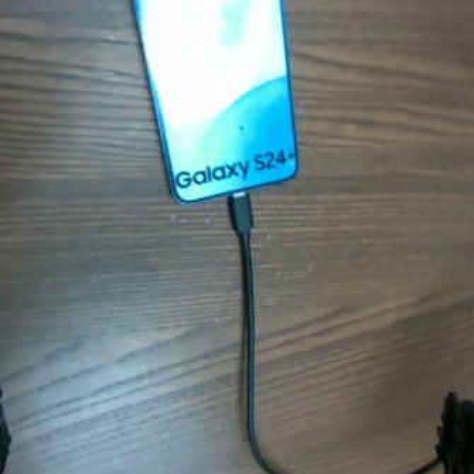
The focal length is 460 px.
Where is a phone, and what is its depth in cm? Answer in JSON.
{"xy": [212, 40], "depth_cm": 22.9}
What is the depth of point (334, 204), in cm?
29.2
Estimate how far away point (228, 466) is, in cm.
33.1
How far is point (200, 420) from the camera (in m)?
0.31
